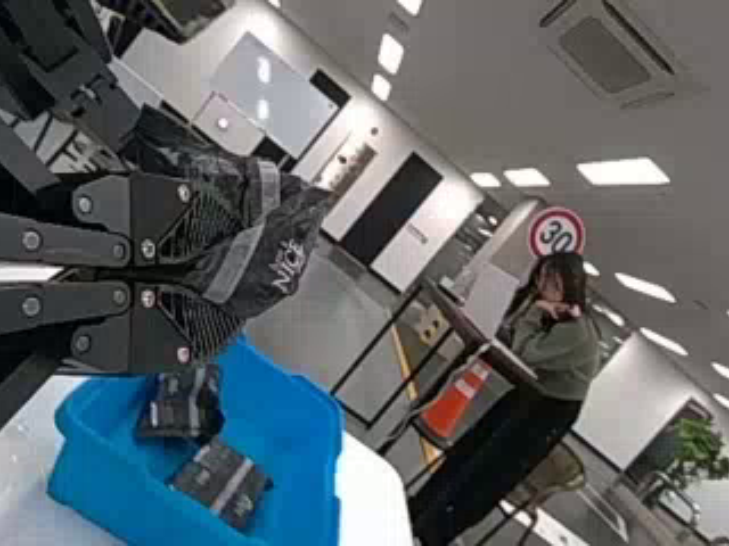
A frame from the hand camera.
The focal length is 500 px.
> The point at [700, 28] is how far from the point at [381, 139]?
(1) 5.2 m (2) 7.8 m
(1) 5.2 m
> Looking at this photo, is the point at [641, 180] or the point at [645, 101] farther from where the picture was taken?
(1) the point at [645, 101] (2) the point at [641, 180]
(2) the point at [641, 180]
> Taking 5.1 m as the threshold, is the point at [381, 139] beyond it from the camera?
(1) No (2) Yes
(2) Yes
> Is it the point at [700, 28] or the point at [295, 35] that's farther from the camera?
(1) the point at [295, 35] (2) the point at [700, 28]
(1) the point at [295, 35]
> Estimate depth: the point at [258, 365].
(1) 0.9 m (2) 0.6 m (3) 0.5 m (4) 0.3 m
(2) 0.6 m
